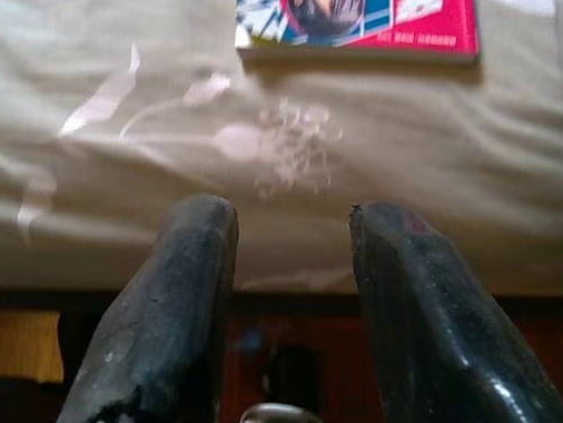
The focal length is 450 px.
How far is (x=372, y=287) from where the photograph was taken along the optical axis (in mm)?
88

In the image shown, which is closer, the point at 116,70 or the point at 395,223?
the point at 395,223

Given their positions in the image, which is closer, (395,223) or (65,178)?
(395,223)

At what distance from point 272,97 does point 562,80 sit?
0.544 ft

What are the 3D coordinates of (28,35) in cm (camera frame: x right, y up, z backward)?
(-16.3, 11.4, -27.4)

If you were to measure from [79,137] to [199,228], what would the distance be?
224mm

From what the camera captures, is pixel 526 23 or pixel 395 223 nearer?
pixel 395 223

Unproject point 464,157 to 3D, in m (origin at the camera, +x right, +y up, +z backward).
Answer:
(0.109, 0.032, -0.266)

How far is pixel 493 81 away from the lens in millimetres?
265

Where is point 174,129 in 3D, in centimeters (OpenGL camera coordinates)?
(-6.5, 4.9, -26.2)

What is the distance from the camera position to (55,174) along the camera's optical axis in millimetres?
267

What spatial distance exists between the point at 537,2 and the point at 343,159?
0.501 feet

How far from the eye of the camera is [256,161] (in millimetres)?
261

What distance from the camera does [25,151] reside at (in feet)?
0.871

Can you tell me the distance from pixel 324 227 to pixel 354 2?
5.54 inches

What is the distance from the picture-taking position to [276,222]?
0.278 metres

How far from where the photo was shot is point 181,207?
0.275ft

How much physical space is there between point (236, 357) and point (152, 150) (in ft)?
1.711

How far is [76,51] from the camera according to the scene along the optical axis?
0.271 meters

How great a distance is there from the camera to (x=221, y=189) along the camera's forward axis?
26.6 centimetres

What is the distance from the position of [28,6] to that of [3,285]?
19.9 centimetres
